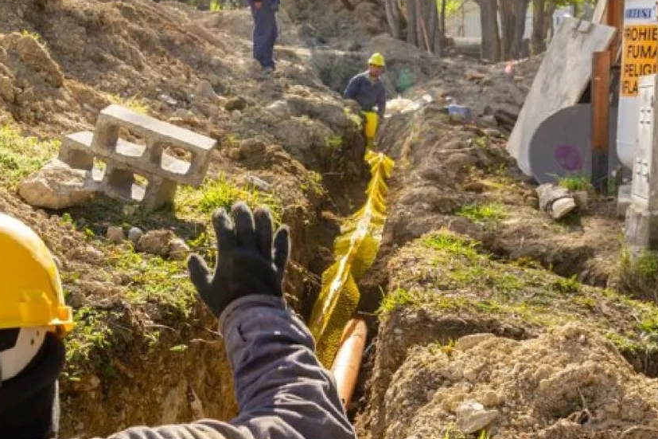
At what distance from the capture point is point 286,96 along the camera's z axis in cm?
1371

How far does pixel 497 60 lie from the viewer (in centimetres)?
2469

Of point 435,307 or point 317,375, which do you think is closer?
point 317,375

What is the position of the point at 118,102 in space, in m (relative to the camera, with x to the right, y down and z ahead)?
(-2.19, -1.22, 10.70)

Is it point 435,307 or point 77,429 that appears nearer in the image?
point 77,429

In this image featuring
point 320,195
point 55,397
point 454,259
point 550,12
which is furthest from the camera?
point 550,12

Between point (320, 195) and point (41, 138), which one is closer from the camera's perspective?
point (41, 138)

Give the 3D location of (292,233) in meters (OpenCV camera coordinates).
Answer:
(-0.29, 0.12, 8.20)

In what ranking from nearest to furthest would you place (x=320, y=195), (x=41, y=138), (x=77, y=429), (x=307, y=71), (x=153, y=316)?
(x=77, y=429)
(x=153, y=316)
(x=41, y=138)
(x=320, y=195)
(x=307, y=71)

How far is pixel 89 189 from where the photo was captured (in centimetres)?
698

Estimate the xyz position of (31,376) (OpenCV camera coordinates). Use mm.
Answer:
(-456, 240, 1543)

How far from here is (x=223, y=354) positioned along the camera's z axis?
619 centimetres

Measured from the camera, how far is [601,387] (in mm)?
3942

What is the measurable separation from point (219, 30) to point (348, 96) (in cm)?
795

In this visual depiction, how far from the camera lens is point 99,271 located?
5.90m

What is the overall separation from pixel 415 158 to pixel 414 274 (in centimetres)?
584

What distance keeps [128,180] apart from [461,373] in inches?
143

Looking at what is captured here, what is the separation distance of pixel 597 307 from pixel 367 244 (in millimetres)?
3344

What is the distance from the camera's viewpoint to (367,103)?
14949 mm

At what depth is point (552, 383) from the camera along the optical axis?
4000 mm

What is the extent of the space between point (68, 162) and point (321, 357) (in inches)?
91.3

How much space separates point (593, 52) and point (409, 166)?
282cm

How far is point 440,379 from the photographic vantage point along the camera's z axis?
15.5ft
